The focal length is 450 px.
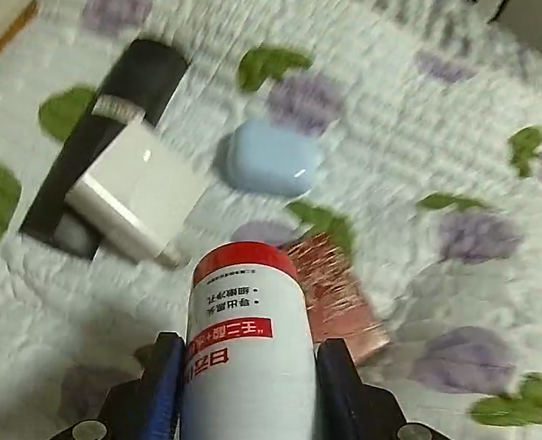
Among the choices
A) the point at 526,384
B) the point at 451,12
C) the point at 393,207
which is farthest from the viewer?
the point at 451,12

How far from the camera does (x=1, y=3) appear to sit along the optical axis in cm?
22.1

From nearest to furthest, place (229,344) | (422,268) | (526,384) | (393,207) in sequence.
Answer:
(229,344) → (526,384) → (422,268) → (393,207)

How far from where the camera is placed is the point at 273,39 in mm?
279

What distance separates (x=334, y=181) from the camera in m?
0.274

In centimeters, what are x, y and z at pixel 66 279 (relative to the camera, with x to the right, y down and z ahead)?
(-9.8, 2.8, 20.2)

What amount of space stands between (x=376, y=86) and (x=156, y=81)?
142 millimetres

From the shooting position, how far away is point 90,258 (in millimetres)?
210

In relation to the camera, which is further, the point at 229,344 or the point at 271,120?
the point at 271,120

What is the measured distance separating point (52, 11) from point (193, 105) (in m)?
0.134

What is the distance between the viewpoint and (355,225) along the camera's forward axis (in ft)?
0.817

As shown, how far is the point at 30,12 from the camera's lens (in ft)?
0.877

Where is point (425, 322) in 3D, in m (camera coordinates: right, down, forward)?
(0.077, 0.050, 0.212)

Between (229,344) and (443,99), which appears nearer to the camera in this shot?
(229,344)

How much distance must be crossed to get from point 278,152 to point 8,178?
149 mm

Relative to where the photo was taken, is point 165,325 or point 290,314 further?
point 165,325

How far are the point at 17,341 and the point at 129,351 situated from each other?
53 millimetres

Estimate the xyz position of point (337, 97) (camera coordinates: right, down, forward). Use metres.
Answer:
(0.043, -0.079, 0.284)

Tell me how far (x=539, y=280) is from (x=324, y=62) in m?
0.186

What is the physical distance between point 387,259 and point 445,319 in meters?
0.046

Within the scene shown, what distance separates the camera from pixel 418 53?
0.993ft

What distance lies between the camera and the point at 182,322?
20.3cm

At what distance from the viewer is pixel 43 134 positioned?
9.06 inches
